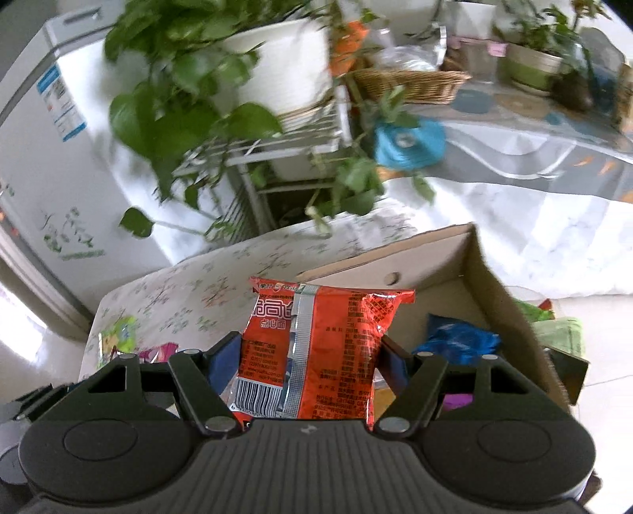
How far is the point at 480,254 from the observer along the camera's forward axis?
0.265 metres

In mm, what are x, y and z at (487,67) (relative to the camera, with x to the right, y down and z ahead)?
(381, -430, 424)

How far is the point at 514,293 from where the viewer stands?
0.524 meters

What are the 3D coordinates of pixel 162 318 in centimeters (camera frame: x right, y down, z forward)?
(-21.4, 7.2, 39.5)

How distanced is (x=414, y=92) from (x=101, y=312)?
649 millimetres

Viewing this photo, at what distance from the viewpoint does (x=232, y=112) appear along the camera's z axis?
280mm

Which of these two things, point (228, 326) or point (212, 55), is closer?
point (212, 55)

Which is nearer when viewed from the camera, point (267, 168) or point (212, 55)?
point (212, 55)

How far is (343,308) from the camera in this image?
0.121m

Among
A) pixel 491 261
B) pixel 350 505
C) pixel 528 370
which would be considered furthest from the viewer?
pixel 491 261

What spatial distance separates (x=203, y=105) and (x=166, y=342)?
0.302m

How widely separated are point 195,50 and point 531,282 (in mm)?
727

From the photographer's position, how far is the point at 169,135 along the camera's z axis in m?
0.256

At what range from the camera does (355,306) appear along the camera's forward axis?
12.0 centimetres

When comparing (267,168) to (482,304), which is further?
(267,168)

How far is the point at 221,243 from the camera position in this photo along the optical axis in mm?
613

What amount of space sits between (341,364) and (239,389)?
4.9 centimetres

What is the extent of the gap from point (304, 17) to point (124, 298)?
1.685ft

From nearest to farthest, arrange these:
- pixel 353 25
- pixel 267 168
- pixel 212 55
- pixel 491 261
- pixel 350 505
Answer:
pixel 350 505 → pixel 212 55 → pixel 353 25 → pixel 491 261 → pixel 267 168

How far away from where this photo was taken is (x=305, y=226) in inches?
18.29

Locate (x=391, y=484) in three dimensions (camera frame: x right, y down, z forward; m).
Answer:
(0.014, 0.036, 0.039)

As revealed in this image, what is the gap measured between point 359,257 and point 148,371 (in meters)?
0.217

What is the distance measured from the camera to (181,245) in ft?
1.577
